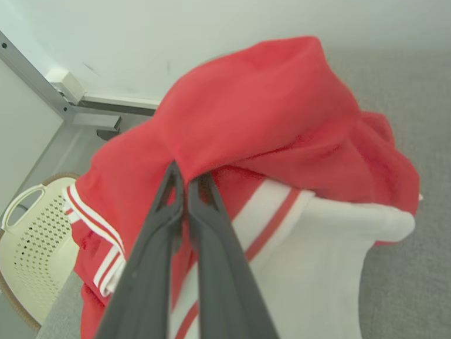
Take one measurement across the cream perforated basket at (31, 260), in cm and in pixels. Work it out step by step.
Actual size: about 27.3 cm
Endpoints: (15, 309), (60, 177)
Size in pixels = sqrt((60 - 15)^2 + (309 - 177)^2) = 139 px
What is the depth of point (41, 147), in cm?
79.7
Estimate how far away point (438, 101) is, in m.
0.219
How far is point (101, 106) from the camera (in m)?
0.854
